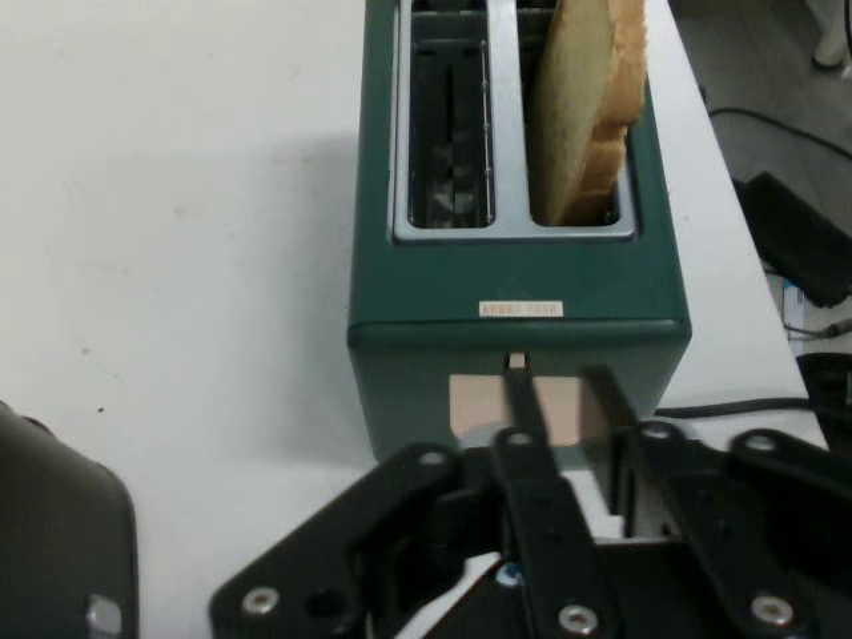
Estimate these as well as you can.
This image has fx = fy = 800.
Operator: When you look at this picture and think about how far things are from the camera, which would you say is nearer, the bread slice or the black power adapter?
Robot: The bread slice
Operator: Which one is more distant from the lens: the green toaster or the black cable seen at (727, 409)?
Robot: The black cable
